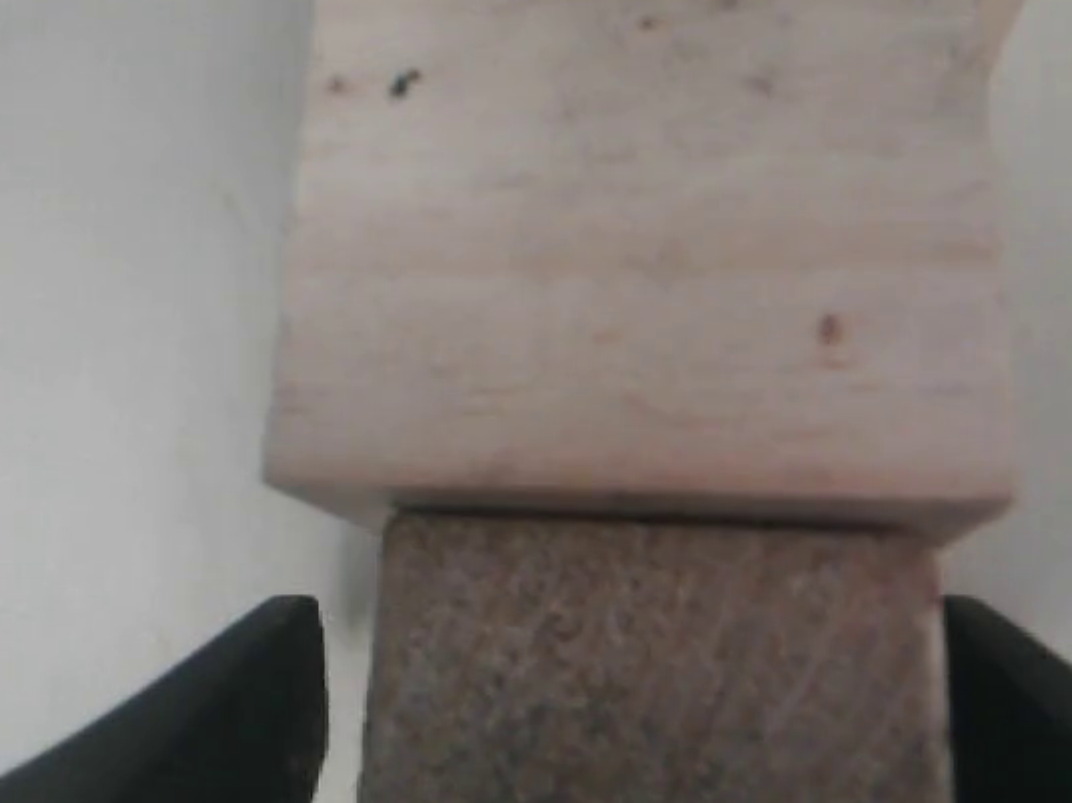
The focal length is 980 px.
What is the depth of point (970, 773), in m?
0.108
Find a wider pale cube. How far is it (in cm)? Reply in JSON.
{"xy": [644, 255], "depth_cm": 7.4}
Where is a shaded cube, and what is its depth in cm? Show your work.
Position in the image: (644, 735)
Edges: (367, 713), (946, 713)
Apparent span = 946 − 367 = 579 px
Physical span ≈ 4.2 cm
Depth = focal length × physical span / apparent span = 980 × 4.2 / 579 = 7.1 cm
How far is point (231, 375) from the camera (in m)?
0.144
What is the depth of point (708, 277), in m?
0.073
